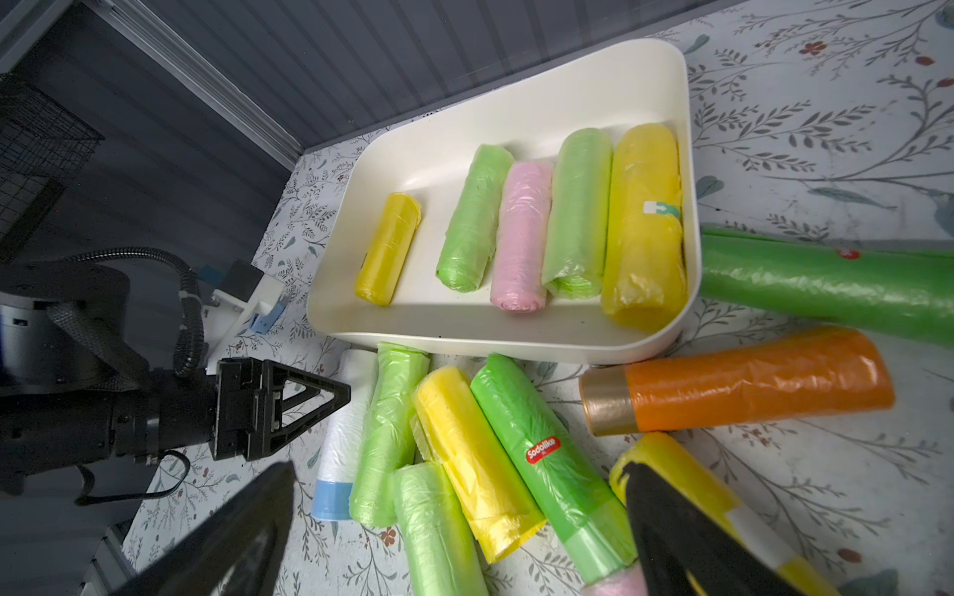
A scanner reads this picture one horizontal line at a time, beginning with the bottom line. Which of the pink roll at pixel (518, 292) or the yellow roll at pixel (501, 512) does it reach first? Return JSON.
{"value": "the yellow roll"}
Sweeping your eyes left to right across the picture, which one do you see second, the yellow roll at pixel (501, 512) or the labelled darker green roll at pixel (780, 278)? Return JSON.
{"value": "the labelled darker green roll"}
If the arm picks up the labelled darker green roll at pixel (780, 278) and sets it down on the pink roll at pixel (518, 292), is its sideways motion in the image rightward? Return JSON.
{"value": "no"}
